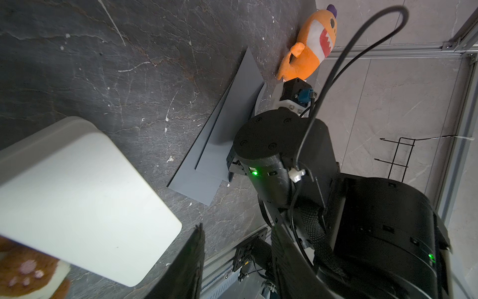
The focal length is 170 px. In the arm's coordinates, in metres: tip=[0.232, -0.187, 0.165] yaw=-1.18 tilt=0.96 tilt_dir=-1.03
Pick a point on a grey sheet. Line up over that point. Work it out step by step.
Grey sheet: at (248, 83)
Going straight down, the gripper lands at: (149, 181)
Gap right in the picture ≈ 0.231 m
Gap up in the picture ≈ 0.070 m
Picture right, in the arm's axes = (cos(yaw), sin(yaw)) = (cos(-1.18), sin(-1.18)) = (0.381, -0.925)
Picture up, in the arm's axes = (-sin(yaw), cos(yaw)) = (0.925, 0.381)
Move = gap right · picture right + gap up · picture up = 0.231 · (0.381, -0.925) + 0.070 · (0.925, 0.381) = (0.153, -0.187) m
Goal = tip + move = (0.232, -0.187) + (0.153, -0.187) = (0.385, -0.374) m
Length of the move = √(0.153² + (-0.187)²) = 0.242 m
Already lined up (within 0.02 m)? 0.242 ≥ 0.02, so no
